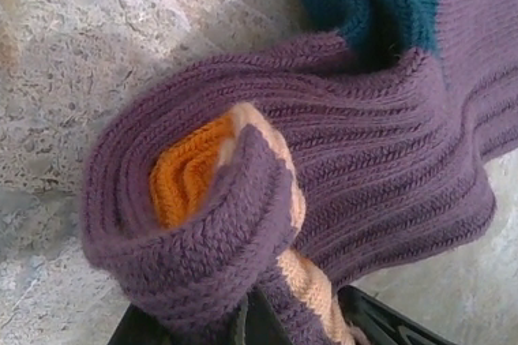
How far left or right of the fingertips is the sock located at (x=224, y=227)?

Right 4 mm

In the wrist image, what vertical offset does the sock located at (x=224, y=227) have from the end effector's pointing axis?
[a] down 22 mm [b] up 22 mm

b

